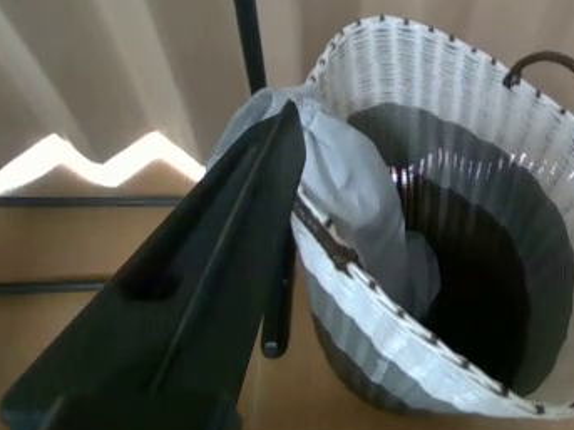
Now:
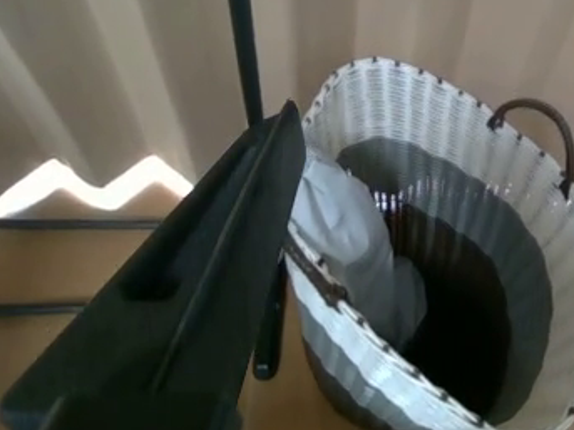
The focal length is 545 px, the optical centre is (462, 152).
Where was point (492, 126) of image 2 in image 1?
[508, 84]
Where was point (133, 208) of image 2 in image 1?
[134, 185]
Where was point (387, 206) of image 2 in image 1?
[398, 179]
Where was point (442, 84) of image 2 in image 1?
[454, 42]
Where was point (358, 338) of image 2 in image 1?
[371, 304]
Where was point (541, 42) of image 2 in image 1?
[556, 0]
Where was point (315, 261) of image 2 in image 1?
[323, 222]
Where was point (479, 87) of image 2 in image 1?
[491, 52]
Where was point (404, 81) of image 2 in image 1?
[413, 41]
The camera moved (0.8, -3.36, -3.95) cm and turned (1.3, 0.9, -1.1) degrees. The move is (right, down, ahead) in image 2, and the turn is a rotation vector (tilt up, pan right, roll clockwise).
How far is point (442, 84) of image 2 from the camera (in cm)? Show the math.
Same point in image 1: (454, 42)
Lens distortion: small
Without the rotation = (454, 42) rotated by (-1.3, -0.9, 1.1) degrees = (447, 55)
Disparity in y = 55 − 84 = -29 px
Pixels from centre = 55 − 152 = -97 px
Depth = (focal length × move down − pixels from centre × move ahead) ÷ disparity = (545 × (-3.36) − (-97) × (-3.95)) ÷ (-29) = (-1831.2 − 383.15) ÷ (-29) = -2214.35 ÷ (-29) = 76.4 cm
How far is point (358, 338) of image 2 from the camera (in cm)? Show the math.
Same point in image 1: (371, 304)
Lens distortion: small
Without the rotation = (371, 304) rotated by (-1.3, -0.9, 1.1) degrees = (358, 316)
Disparity in y = 316 − 338 = -22 px
Pixels from centre = 316 − 152 = 164 px
Depth = (focal length × move down − pixels from centre × move ahead) ÷ disparity = (545 × (-3.36) − 164 × (-3.95)) ÷ (-22) = (-1831.2 − (-647.8)) ÷ (-22) = -1183.4 ÷ (-22) = 53.8 cm
